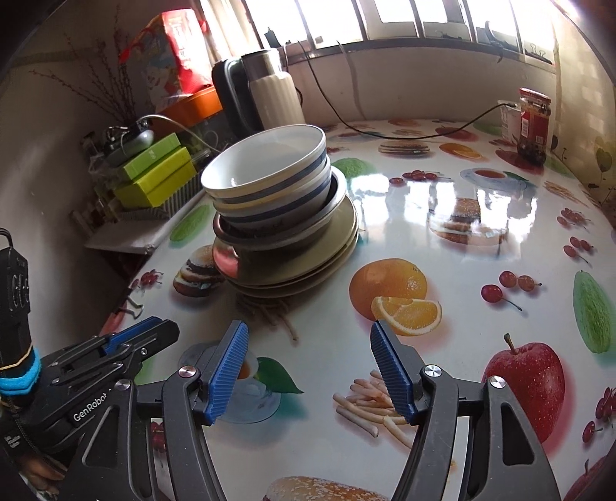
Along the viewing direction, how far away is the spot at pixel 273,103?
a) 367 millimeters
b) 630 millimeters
a
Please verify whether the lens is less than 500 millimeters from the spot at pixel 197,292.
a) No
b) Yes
b
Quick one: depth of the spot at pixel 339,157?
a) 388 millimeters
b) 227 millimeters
a
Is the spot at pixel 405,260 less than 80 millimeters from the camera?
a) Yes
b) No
b
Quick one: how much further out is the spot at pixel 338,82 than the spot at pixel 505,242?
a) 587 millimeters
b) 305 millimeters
b
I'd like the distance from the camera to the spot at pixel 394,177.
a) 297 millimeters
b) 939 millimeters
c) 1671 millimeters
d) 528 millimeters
a
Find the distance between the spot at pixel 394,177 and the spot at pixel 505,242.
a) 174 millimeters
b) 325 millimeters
a
